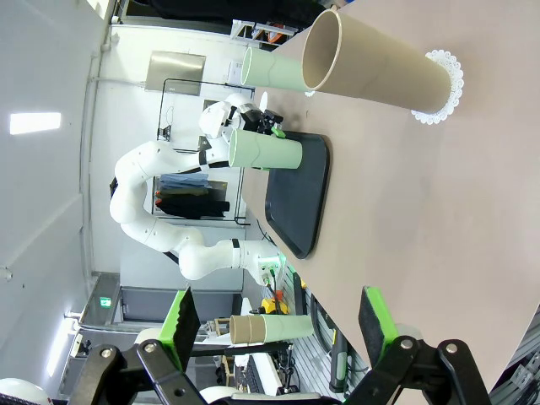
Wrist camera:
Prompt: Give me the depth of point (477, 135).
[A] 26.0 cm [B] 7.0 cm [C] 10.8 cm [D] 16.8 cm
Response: A

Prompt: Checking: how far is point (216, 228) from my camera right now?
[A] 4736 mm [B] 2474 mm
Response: A

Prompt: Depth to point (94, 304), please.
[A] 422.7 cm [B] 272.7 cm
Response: A

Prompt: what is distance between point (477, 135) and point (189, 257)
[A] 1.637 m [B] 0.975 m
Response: B

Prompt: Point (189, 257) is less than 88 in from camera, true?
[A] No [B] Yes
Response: B

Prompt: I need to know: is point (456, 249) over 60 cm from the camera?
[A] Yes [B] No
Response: B

